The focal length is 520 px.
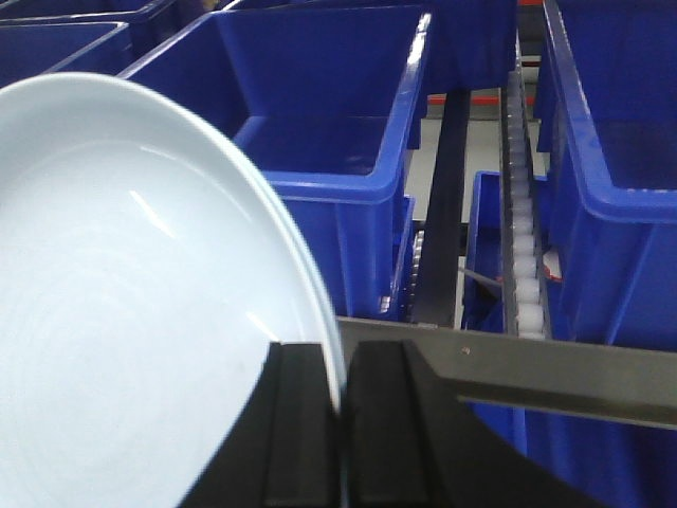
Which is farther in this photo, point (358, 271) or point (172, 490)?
point (358, 271)

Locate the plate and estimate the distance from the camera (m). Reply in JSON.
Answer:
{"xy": [128, 319], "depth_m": 0.159}

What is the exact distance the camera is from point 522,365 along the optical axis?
1.530 ft

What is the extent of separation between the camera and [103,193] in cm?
16.3

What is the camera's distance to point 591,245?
403 millimetres

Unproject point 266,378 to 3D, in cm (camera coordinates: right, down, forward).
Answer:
(-1.4, 2.7, 10.1)

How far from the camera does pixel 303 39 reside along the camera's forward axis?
31.80 inches

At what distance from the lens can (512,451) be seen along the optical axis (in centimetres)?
7.7

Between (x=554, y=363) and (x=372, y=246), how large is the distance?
0.623 feet

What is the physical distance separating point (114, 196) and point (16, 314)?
0.175 feet

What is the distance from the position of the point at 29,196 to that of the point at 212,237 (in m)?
0.066

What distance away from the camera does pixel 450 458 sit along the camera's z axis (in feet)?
0.248

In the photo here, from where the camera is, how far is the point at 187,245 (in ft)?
0.502

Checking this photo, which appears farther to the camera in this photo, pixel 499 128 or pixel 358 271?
pixel 499 128

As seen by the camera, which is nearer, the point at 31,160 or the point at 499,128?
the point at 31,160

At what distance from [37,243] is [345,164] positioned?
0.592 m

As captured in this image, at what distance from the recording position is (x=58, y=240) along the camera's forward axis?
0.547ft

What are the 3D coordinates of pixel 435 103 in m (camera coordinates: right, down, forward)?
(0.163, -0.222, 0.882)
